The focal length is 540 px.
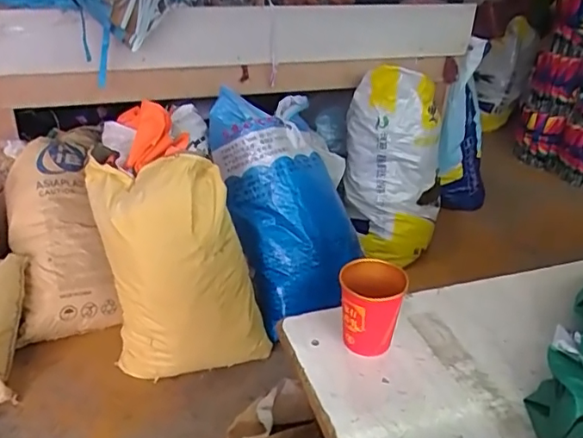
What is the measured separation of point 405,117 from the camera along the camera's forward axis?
5.902 feet

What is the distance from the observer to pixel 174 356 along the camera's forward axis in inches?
56.13

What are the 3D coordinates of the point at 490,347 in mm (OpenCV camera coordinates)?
(222, 143, 607)

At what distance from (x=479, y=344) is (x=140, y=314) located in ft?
3.314

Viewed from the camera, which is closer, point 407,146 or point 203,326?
point 203,326

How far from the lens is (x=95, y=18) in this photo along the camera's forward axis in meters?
1.582

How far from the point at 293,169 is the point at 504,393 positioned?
1.189 metres

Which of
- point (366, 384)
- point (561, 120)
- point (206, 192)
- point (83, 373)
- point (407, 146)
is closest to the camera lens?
point (366, 384)

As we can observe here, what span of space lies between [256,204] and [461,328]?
3.554 ft

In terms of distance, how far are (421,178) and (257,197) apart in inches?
24.17

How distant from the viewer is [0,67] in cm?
159.7

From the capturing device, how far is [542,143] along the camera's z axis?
104.18 inches

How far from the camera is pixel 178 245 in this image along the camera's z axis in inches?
53.58

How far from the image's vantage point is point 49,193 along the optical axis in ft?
5.467

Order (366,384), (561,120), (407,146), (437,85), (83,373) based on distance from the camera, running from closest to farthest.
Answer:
(366,384)
(83,373)
(407,146)
(437,85)
(561,120)

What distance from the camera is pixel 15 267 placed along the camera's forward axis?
158.1 cm

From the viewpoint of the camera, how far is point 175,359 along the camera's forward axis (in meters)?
1.432

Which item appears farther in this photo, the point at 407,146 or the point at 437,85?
the point at 437,85

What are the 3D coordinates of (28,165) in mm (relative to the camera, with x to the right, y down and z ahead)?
(-812, -164, 1682)

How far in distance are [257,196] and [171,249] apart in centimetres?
38.5

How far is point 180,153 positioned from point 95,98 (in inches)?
18.01

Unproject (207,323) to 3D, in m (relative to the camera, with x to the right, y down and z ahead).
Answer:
(-0.221, 0.277, 1.441)

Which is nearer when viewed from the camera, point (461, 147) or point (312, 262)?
point (312, 262)
